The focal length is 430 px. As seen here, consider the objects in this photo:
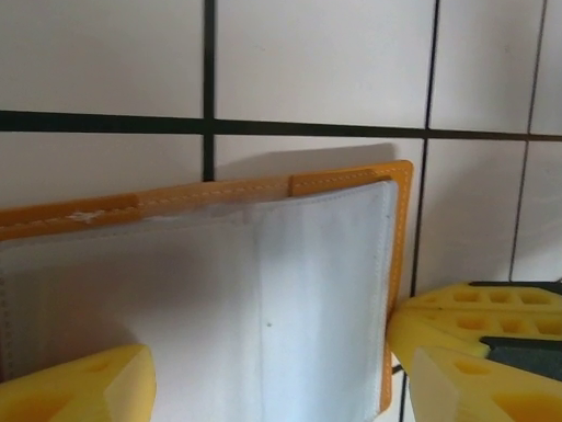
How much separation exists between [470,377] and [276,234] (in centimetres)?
5.8

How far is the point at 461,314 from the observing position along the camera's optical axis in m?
0.160

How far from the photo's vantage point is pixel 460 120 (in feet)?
0.616

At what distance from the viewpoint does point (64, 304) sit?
8.8cm

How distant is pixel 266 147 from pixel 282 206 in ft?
0.061

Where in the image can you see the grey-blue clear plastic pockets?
[289, 304]

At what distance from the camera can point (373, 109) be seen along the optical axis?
0.150 metres

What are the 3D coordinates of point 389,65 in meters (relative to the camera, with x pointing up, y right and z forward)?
(0.051, 0.038, 0.152)

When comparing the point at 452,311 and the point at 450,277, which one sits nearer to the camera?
the point at 452,311

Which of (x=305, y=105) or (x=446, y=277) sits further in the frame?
(x=446, y=277)

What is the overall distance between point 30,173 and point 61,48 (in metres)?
0.026

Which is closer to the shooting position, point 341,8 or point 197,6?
point 197,6

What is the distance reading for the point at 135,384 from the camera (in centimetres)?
8.3

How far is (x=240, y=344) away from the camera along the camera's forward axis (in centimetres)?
11.3

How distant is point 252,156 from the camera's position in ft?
0.395

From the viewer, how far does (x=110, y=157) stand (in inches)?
3.77

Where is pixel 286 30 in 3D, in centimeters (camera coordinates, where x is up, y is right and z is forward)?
(5.1, 0.2, 12.1)
